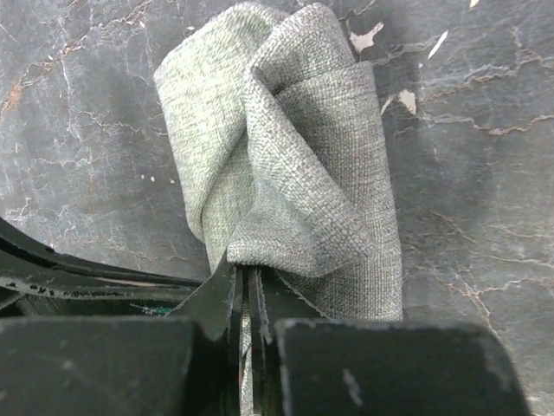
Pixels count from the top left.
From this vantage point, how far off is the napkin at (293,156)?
Close to 10.9 cm.
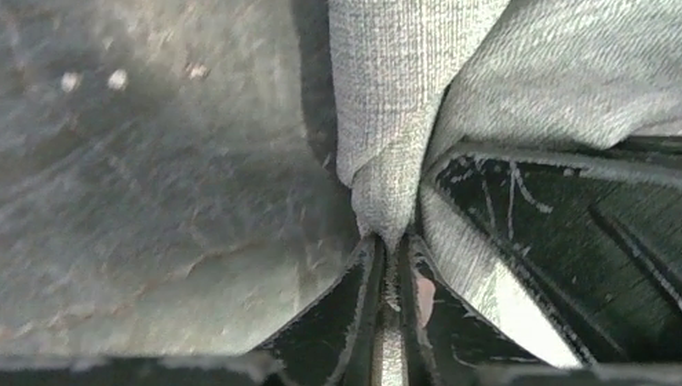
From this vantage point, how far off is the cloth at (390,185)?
Close to 12.9 cm.
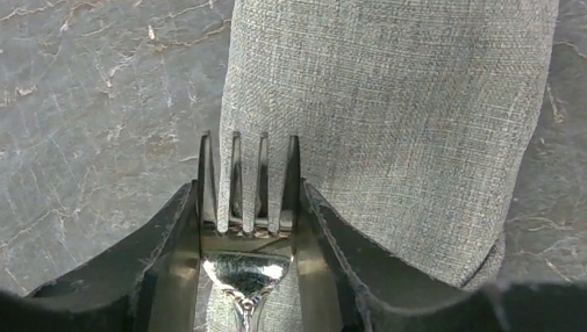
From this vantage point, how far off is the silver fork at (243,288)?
Close to 15.7 cm.
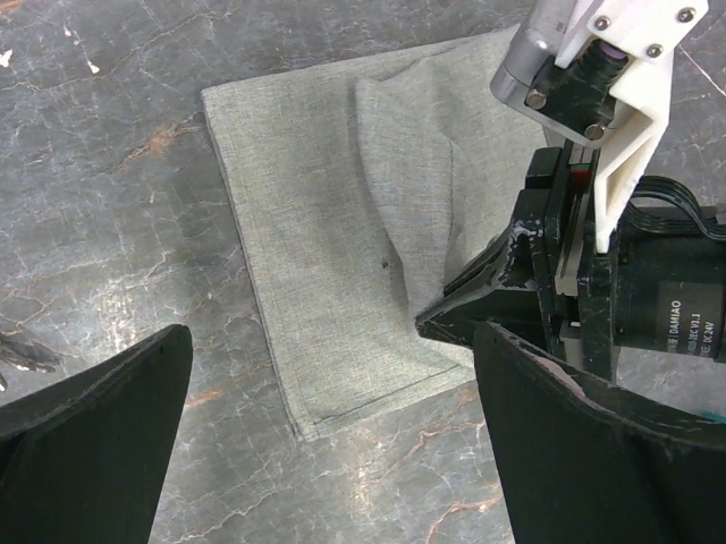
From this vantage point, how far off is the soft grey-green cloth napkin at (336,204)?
Close to 34.2 cm.
